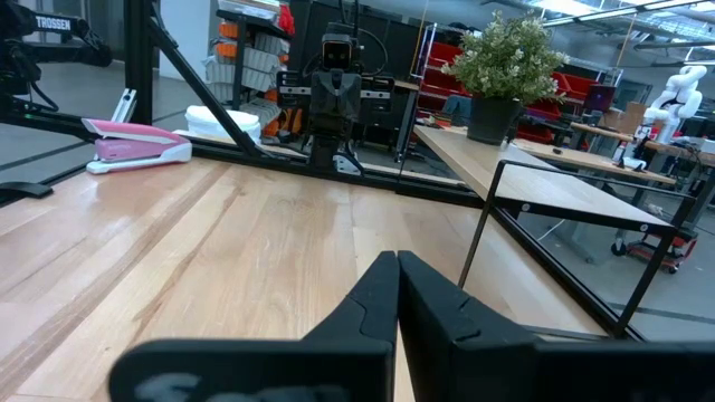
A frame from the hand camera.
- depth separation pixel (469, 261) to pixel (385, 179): 40.2 cm.
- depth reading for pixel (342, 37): 55.6 cm.
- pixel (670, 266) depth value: 274.9 cm.
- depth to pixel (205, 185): 58.5 cm.
